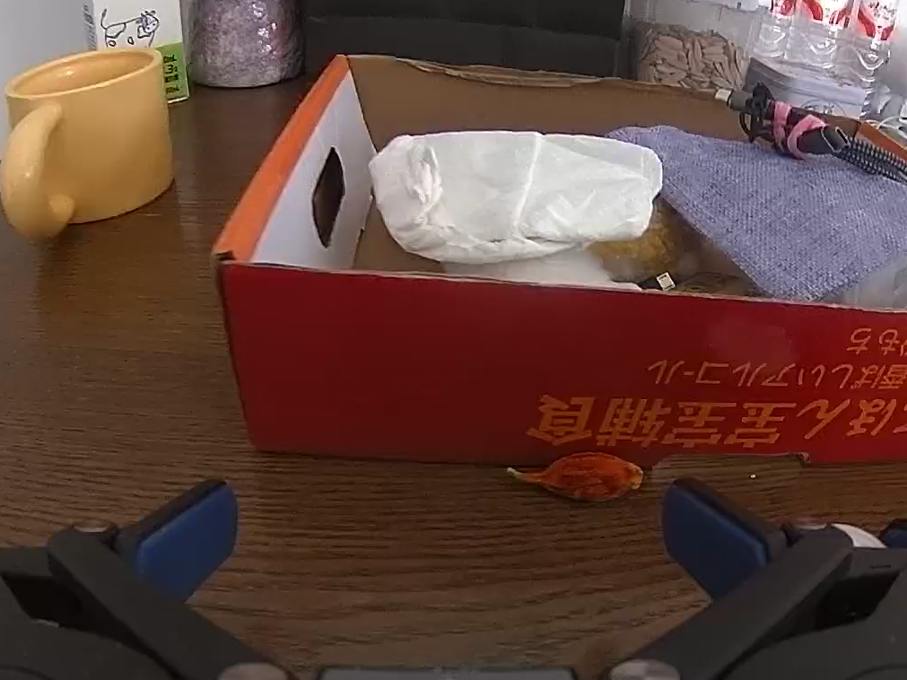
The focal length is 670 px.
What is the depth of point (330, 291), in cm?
16.4
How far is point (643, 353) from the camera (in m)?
0.176
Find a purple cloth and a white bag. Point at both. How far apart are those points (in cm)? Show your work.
Purple cloth: at (806, 229), depth ≈ 22.0 cm
White bag: at (472, 196), depth ≈ 23.0 cm
Gap across the image ≈ 12.3 cm
Depth gap = 23.0 - 22.0 = 1.0 cm
Distance = √(gap across the image² + depth gap²) = √(12.3² + 1.0²) = 12.3 cm
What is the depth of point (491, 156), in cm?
24.6
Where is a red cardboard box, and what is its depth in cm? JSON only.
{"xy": [357, 350], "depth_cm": 17.6}
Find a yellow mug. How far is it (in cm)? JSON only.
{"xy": [88, 148], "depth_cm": 29.9}
